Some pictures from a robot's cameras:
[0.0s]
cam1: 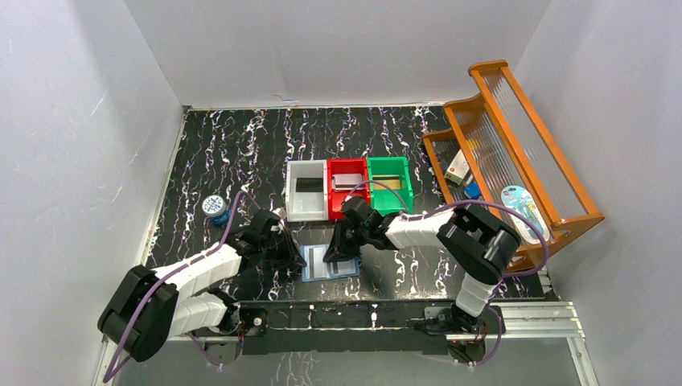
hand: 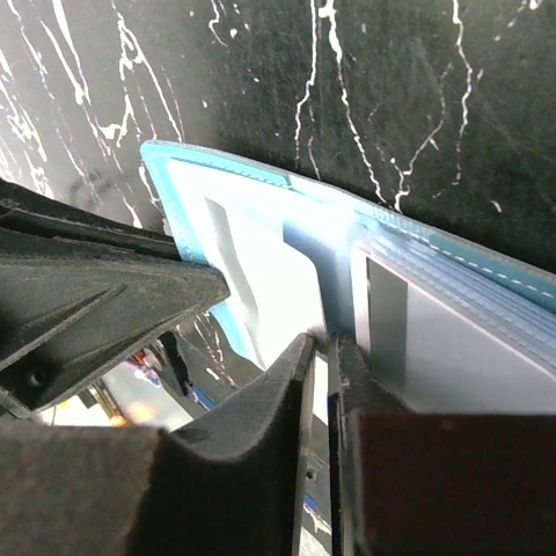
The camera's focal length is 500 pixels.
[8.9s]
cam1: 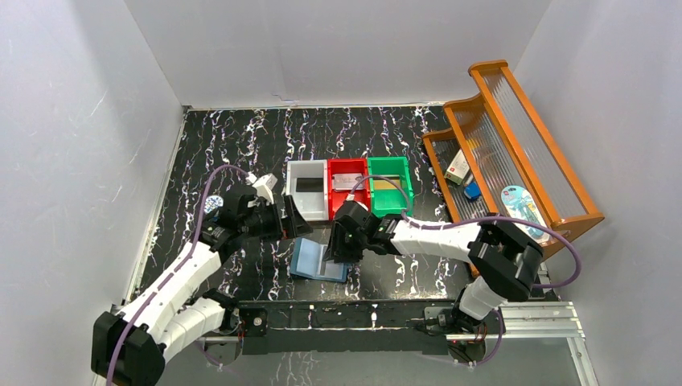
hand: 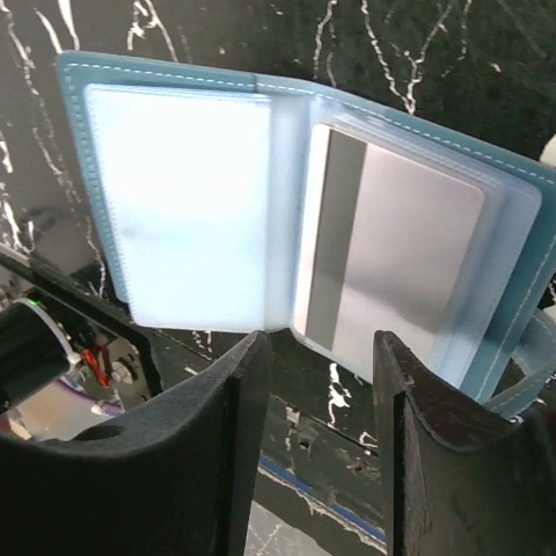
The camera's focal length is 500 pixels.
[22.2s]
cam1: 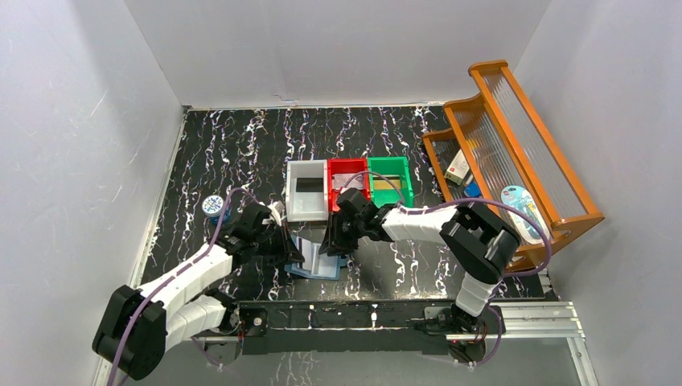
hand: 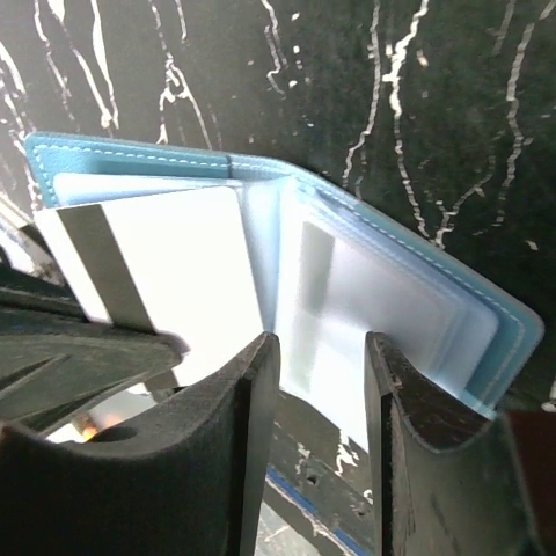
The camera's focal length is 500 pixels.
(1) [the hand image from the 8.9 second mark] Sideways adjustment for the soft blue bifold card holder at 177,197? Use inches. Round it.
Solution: left: 2 inches
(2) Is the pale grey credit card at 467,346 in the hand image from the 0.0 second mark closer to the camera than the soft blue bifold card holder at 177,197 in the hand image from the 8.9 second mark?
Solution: yes
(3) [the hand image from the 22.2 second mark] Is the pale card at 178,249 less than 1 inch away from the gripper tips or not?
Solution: no
